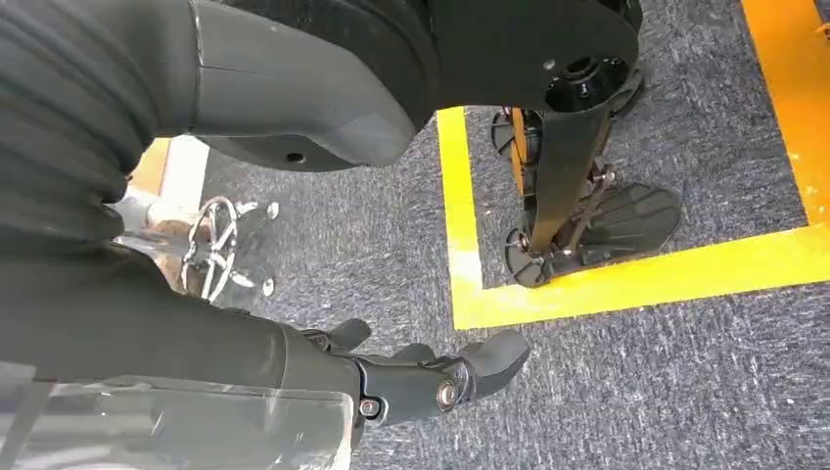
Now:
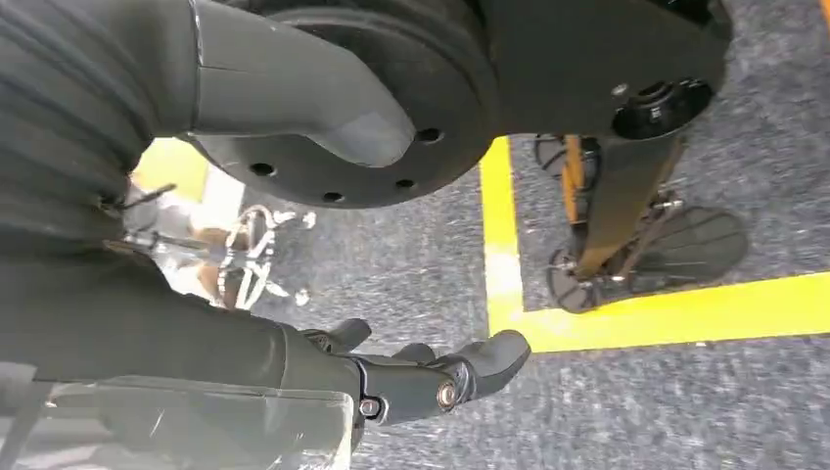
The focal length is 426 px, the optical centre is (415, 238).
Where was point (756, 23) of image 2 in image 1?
[685, 15]
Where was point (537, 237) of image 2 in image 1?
[495, 218]
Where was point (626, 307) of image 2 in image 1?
[577, 279]
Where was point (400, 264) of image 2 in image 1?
[365, 250]
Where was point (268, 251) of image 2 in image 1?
[232, 242]
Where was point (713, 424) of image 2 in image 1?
[652, 380]
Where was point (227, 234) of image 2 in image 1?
[189, 226]
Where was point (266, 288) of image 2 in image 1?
[231, 279]
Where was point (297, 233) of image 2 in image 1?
[260, 223]
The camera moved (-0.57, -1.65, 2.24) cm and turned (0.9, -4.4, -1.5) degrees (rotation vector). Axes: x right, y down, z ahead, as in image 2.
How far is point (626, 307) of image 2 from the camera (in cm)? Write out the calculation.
Same point in image 1: (577, 279)
Lens distortion: small
Without the rotation = (577, 279) rotated by (-0.9, 4.4, 1.5) degrees = (615, 292)
Disparity in y = 292 - 307 = -15 px
Pixels from centre = 292 - 238 = 54 px
Depth = (focal length * move down - pixels from centre * move ahead) / disparity = (426 * (-1.65) - 54 * 2.24) / (-15) = (-702.9 - 120.96) / (-15) = -823.86 / (-15) = 54.9 cm
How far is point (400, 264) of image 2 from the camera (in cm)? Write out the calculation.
Same point in image 1: (365, 250)
Lens distortion: small
Without the rotation = (365, 250) rotated by (-0.9, 4.4, 1.5) degrees = (398, 256)
Disparity in y = 256 - 264 = -8 px, too small to triangulate
Depth ~ 84.1 cm
